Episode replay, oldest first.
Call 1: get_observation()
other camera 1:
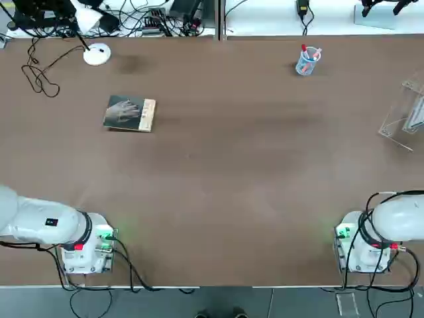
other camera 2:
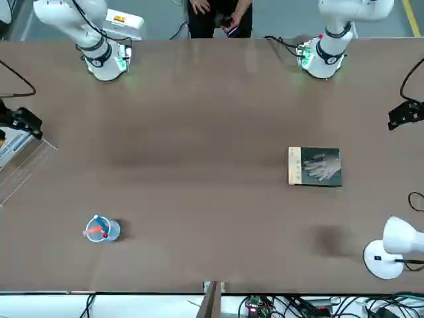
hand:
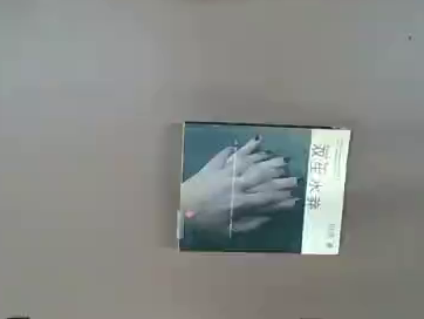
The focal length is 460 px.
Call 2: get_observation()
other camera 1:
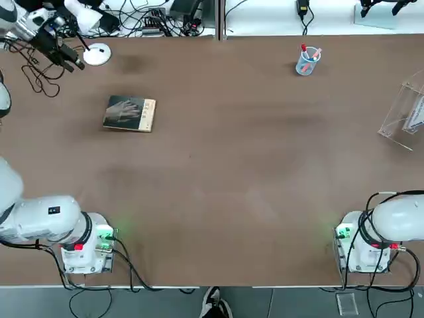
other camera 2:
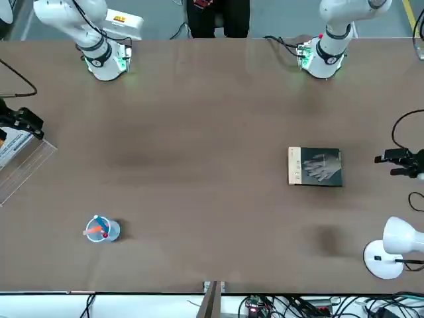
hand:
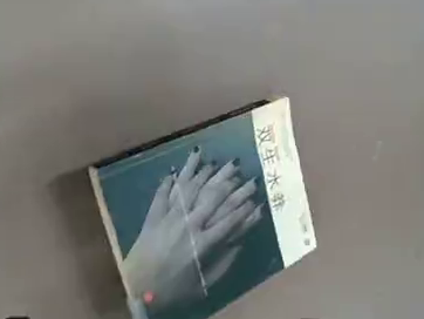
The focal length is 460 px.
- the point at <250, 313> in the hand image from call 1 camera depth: 25 inches
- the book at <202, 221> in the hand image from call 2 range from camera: 15 inches
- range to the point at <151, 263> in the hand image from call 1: 24 inches
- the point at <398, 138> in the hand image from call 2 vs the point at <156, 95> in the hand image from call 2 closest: the point at <156, 95> in the hand image from call 2
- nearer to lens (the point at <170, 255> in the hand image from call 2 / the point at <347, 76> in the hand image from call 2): the point at <170, 255> in the hand image from call 2
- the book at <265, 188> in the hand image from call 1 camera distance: 23 inches
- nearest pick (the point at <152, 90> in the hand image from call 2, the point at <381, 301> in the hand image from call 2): the point at <152, 90> in the hand image from call 2
